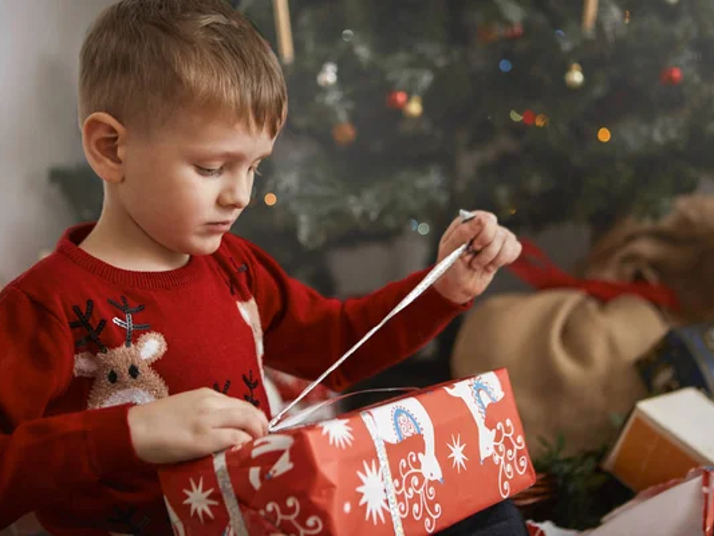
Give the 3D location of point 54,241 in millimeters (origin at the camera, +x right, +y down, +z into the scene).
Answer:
(-640, -55, 1579)

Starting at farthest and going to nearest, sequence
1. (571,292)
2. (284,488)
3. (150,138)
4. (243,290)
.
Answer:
(571,292) → (243,290) → (150,138) → (284,488)

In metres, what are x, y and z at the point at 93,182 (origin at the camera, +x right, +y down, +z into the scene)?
(-0.52, -0.17, 1.47)

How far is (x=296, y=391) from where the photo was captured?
4.47ft

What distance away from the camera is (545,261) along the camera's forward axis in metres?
1.54

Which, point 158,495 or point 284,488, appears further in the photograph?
point 158,495

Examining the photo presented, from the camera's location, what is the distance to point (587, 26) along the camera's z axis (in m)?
1.53

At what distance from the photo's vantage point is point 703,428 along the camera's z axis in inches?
38.8

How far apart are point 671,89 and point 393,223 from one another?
66cm

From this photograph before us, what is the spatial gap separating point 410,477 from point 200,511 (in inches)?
6.2

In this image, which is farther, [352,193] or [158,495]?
[352,193]

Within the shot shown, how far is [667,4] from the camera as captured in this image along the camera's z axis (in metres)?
1.59

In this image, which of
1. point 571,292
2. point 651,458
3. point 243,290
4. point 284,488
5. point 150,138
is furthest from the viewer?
point 571,292

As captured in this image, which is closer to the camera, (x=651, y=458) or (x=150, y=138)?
(x=150, y=138)

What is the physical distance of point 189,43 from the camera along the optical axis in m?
0.63

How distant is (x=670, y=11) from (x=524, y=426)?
0.93m

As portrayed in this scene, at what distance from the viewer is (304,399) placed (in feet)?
4.31

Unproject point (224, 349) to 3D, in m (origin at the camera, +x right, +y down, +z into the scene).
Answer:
(-0.13, 0.08, 0.72)

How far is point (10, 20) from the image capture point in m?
1.46

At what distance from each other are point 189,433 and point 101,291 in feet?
0.61

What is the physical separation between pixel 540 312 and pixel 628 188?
0.35m

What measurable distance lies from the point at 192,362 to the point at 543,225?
119 cm

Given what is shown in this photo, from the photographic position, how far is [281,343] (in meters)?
0.88
